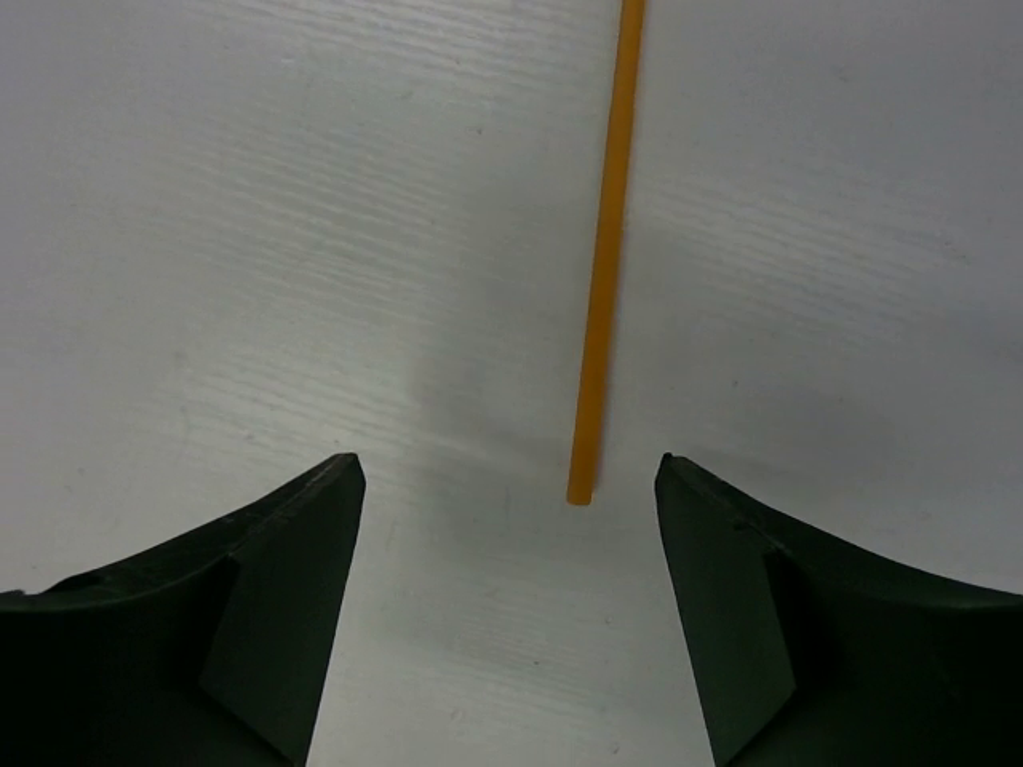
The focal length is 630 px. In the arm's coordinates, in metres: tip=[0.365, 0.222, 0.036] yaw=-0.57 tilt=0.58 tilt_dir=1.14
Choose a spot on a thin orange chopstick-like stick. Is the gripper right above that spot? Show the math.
Thin orange chopstick-like stick: pixel (605, 256)
Spot straight below the gripper: (516, 427)
Gap right in the picture ≈ 0.023 m
Gap up in the picture ≈ 0.048 m
Picture right, in the arm's axes = (cos(yaw), sin(yaw)) = (cos(-0.57), sin(-0.57)) = (0.842, -0.540)
Picture up, in the arm's axes = (-sin(yaw), cos(yaw)) = (0.540, 0.842)
Move = gap right · picture right + gap up · picture up = 0.023 · (0.842, -0.540) + 0.048 · (0.540, 0.842) = (0.045, 0.028) m
Goal = tip + move = (0.365, 0.222) + (0.045, 0.028) = (0.410, 0.250) m
Length of the move = √(0.045² + 0.028²) = 0.053 m
Lined up (within 0.02 m)? 0.053 ≥ 0.02, so no
